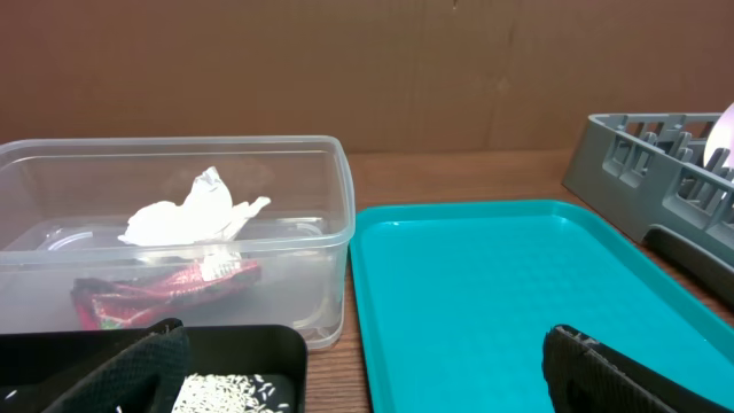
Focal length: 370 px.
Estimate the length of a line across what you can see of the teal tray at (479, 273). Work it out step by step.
Actual size: about 30.5 cm
Edges: (359, 310), (700, 303)
Apparent size = sqrt((700 - 359)^2 + (310 - 303)^2) = 341 px
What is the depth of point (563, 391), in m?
0.087
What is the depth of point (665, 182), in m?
0.402
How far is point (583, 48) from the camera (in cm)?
58.3
